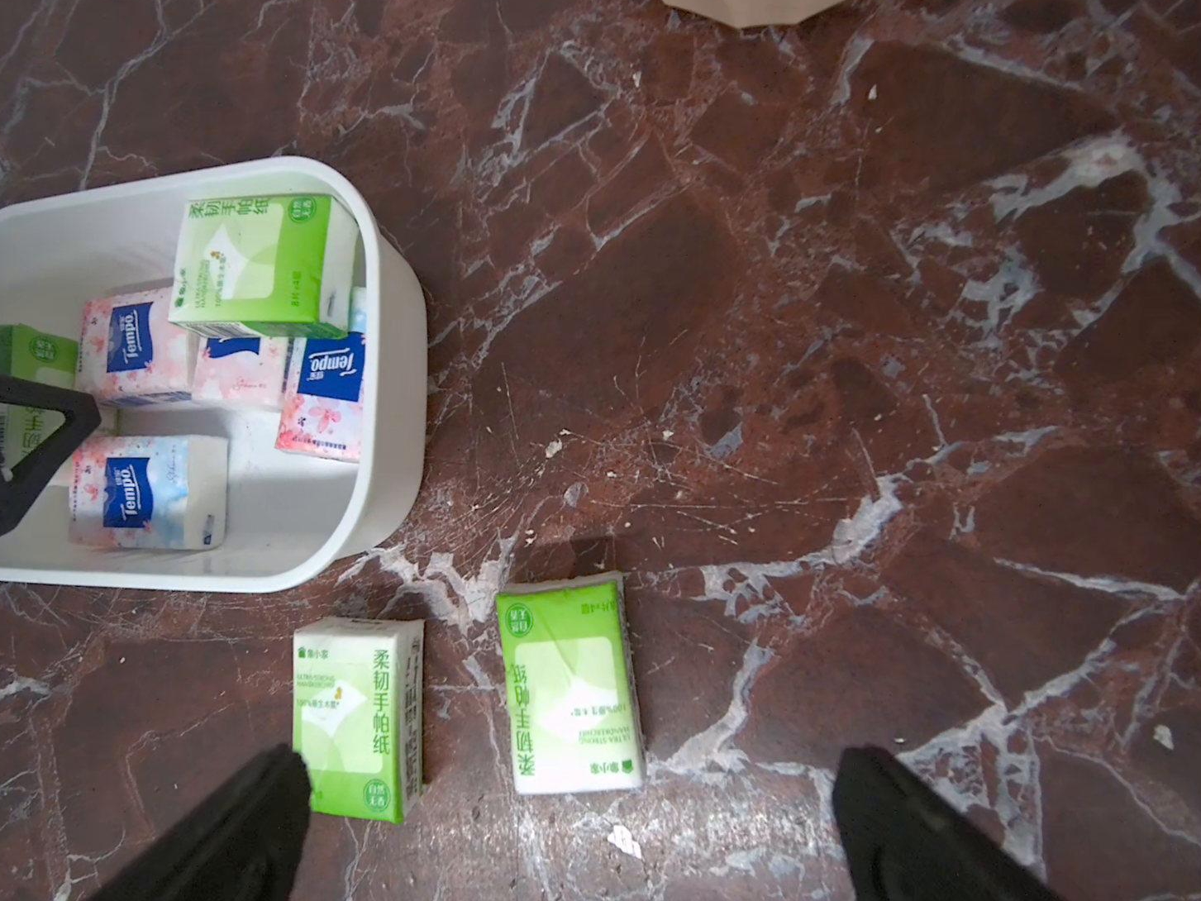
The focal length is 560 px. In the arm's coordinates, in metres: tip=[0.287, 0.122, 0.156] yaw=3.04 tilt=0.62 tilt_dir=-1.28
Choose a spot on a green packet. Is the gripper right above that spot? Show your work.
Green packet: pixel (564, 629)
Spot straight below the gripper: (665, 612)
Offset right in the picture: about -0.037 m
Offset up in the picture: about -0.004 m
Picture right, in the arm's axes = (cos(yaw), sin(yaw)) = (cos(3.04), sin(3.04)) = (-0.995, 0.101)
Picture up, in the arm's axes = (-sin(yaw), cos(yaw)) = (-0.101, -0.995)
Move = offset right * picture right + offset up * picture up = -0.037 * (-0.995, 0.101) + (-0.004) * (-0.101, -0.995) = (0.037, 0.000) m
Target = tip + move = (0.287, 0.122) + (0.037, 0.000) = (0.324, 0.122) m
Length of the move = sqrt(0.037^2 + 0.000^2) = 0.037 m
Lined up (within 0.02 m)? 0.037 >= 0.02, so no
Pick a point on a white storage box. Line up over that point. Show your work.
White storage box: pixel (56, 250)
Spot straight below the gripper: (665, 612)
Offset right in the picture: about -0.305 m
Offset up in the picture: about 0.164 m
Picture right, in the arm's axes = (cos(yaw), sin(yaw)) = (cos(3.04), sin(3.04)) = (-0.995, 0.101)
Picture up, in the arm's axes = (-sin(yaw), cos(yaw)) = (-0.101, -0.995)
Move = offset right * picture right + offset up * picture up = -0.305 * (-0.995, 0.101) + 0.164 * (-0.101, -0.995) = (0.287, -0.194) m
Target = tip + move = (0.287, 0.122) + (0.287, -0.194) = (0.574, -0.072) m
Length of the move = sqrt(0.287^2 + (-0.194)^2) = 0.346 m
Lined up before moving (within 0.02 m)? 0.346 >= 0.02, so no
